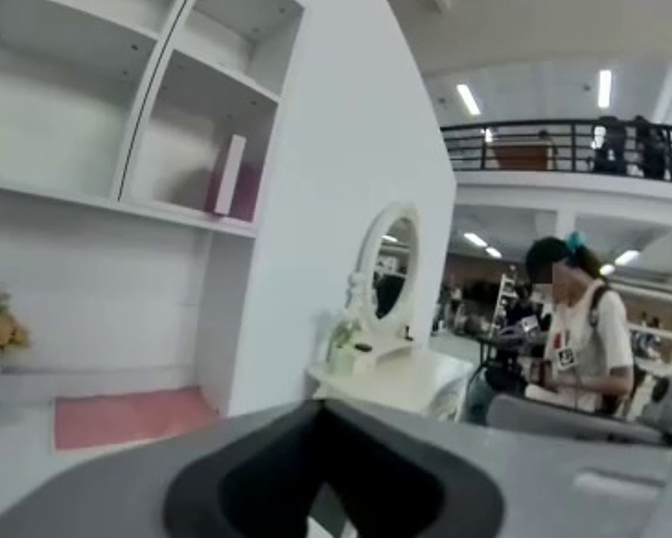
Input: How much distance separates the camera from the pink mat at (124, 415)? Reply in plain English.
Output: 539 millimetres.
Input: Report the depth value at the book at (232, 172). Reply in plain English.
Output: 478 millimetres from the camera.
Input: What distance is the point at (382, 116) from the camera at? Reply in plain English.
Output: The depth is 1242 millimetres.
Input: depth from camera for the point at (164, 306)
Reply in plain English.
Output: 676 millimetres or so.
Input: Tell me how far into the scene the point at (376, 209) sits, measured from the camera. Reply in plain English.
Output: It's roughly 1326 millimetres from the lens.
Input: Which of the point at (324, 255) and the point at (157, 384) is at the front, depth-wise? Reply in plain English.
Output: The point at (157, 384) is closest.
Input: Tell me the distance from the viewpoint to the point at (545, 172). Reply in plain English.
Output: Close to 2813 millimetres.
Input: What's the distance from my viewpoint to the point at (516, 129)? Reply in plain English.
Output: I'd estimate 3214 millimetres.
